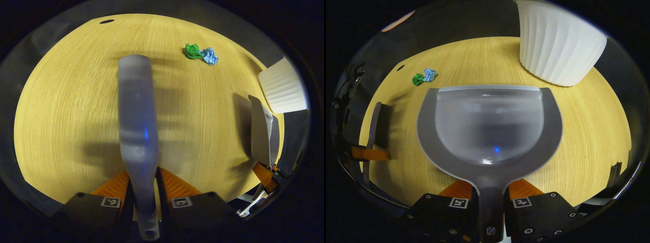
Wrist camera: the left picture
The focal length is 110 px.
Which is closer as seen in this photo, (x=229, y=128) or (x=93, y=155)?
(x=93, y=155)

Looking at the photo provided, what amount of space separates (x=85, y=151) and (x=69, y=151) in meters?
0.034

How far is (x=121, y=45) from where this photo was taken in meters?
0.144

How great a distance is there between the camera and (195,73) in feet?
0.541

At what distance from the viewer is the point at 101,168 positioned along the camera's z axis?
123mm

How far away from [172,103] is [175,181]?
11.7 centimetres

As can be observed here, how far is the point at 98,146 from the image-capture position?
125 millimetres

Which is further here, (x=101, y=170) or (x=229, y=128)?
(x=229, y=128)

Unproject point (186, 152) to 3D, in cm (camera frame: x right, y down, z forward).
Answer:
(3.8, 5.2, 15.0)

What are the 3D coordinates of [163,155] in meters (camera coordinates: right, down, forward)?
(0.004, 0.054, 0.143)

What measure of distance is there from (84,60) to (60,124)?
140 millimetres

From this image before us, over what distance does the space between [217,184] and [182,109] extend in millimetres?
184

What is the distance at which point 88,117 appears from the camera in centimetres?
12.5

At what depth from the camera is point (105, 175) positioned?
0.123 metres

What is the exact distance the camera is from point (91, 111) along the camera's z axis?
127mm

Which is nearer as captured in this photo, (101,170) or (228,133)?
(101,170)

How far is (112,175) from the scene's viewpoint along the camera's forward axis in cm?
12.5

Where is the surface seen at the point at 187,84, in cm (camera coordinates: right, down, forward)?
(4.3, -6.7, 16.0)

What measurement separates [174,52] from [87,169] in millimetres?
274

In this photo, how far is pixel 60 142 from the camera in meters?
0.109

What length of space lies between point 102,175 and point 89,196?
0.075 m
